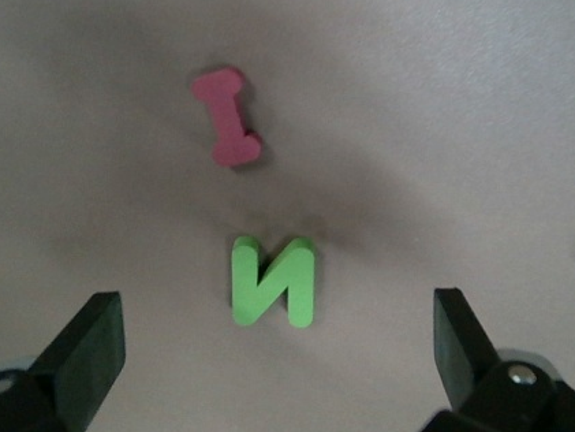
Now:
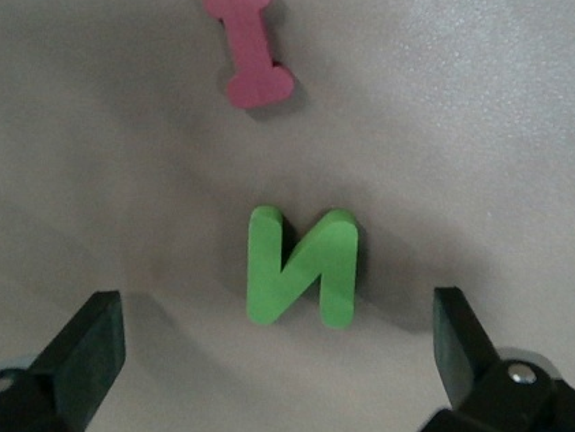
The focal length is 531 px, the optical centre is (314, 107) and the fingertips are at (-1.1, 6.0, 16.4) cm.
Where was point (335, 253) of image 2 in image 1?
[298, 271]
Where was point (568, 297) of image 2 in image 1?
[482, 300]
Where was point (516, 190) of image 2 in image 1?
[438, 220]
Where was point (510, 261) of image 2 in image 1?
[436, 273]
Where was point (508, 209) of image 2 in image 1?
[432, 234]
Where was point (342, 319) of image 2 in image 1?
[305, 319]
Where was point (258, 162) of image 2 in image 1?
[236, 204]
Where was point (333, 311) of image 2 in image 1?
[298, 313]
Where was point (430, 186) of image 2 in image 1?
[371, 220]
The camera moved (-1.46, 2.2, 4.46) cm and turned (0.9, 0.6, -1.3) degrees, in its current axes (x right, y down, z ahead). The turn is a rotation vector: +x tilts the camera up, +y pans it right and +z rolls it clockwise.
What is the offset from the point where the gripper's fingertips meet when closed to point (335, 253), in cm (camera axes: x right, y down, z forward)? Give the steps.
Same point in image 1: (298, 271)
Lens distortion: small
Corrected for the turn = (298, 271) rotated by (-0.9, -0.6, 1.3) degrees = (289, 280)
Disparity in x = 289 − 335 = -46 px
Pixels from centre = 289 − 314 = -25 px
Depth = (focal length × move right − pixels from centre × move ahead) ÷ disparity = (531 × (-1.46) − (-25) × 4.46) ÷ (-46) = (-775.26 − (-111.5)) ÷ (-46) = -663.76 ÷ (-46) = 14.4 cm
Right of the camera = (x − centre x) × depth ÷ focal length = (335 − 314) × 14.4 ÷ 531 = 0.6 cm
Down from the camera = (y − centre y) × depth ÷ focal length = (253 − 107) × 14.4 ÷ 531 = 4.0 cm
Offset = (right, down, depth) − fingertips = (0.6, 4.0, 14.4) − (-1.1, 6.0, 16.4) = (1.7, -2.0, -2.0) cm
Would the fingertips close on that exact spot? no
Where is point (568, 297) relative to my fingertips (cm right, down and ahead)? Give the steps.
Same point in image 1: (482, 300)
Lens distortion: small
Corrected for the turn = (482, 300) rotated by (-0.9, -0.6, 1.3) degrees = (472, 313)
Disparity in x = 472 − 568 = -96 px
Pixels from centre = 472 − 314 = 158 px
Depth = (focal length × move right − pixels from centre × move ahead) ÷ disparity = (531 × (-1.46) − 158 × 4.46) ÷ (-96) = (-775.26 − 704.68) ÷ (-96) = -1479.94 ÷ (-96) = 15.4 cm
Right of the camera ≈ 7.5 cm
Down from the camera ≈ 5.6 cm
Offset = (right, down, depth) − fingertips = (7.5, 5.6, 15.4) − (-1.1, 6.0, 16.4) = (8.6, -0.4, -1.0) cm
Would the fingertips close on that exact spot? no
